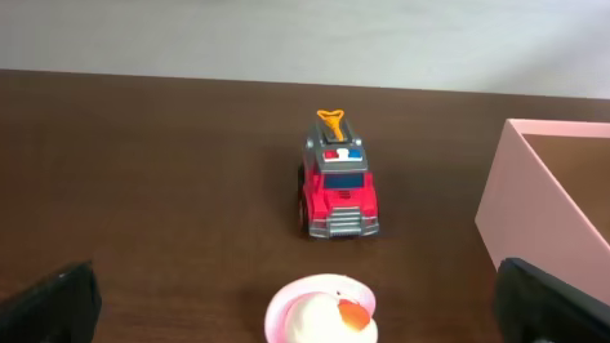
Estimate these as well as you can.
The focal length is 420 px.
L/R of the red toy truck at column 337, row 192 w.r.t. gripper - Right
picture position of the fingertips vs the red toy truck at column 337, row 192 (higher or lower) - Lower
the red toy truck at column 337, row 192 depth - 33.6 cm
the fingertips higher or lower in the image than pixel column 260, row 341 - Higher
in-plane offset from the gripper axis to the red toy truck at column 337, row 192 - Right by 3.1 cm, down by 11.7 cm
